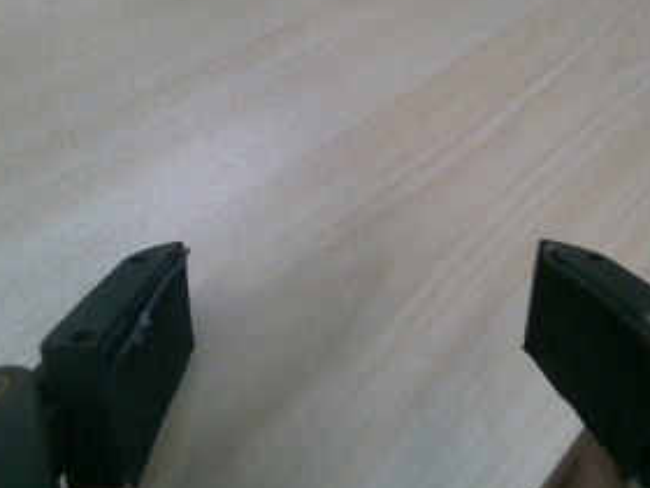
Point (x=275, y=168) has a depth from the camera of 5.4 inches.
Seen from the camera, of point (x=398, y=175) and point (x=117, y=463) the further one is point (x=398, y=175).
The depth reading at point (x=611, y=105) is 7.6 inches.
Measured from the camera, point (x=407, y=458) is 5.0 inches away.
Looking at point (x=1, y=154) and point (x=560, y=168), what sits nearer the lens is point (x=1, y=154).
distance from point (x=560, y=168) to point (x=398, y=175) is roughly 2.5 inches
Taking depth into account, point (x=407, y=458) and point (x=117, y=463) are 3.2 inches apart.
